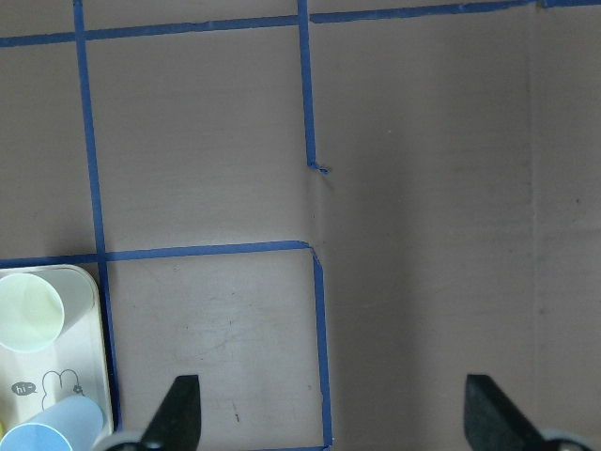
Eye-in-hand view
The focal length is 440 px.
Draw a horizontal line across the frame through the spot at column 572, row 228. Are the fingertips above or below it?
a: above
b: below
b: below
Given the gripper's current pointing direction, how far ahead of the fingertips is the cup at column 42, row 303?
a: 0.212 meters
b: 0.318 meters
b: 0.318 meters
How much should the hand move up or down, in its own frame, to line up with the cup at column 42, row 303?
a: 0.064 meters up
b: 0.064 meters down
b: 0.064 meters down
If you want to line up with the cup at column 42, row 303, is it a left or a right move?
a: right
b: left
b: left
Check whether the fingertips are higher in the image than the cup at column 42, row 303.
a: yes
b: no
b: no
